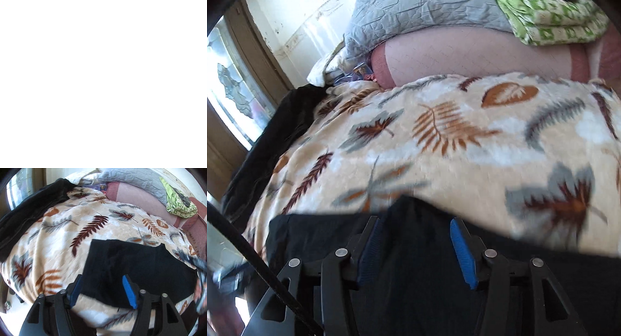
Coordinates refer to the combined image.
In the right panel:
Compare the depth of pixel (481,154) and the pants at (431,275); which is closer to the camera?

The pants at (431,275)

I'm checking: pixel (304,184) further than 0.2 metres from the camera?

Yes

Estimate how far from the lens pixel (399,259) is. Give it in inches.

6.0 inches

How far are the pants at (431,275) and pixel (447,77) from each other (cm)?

49.0 centimetres

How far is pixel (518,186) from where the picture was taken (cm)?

17.9 centimetres

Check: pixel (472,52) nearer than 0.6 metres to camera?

Yes

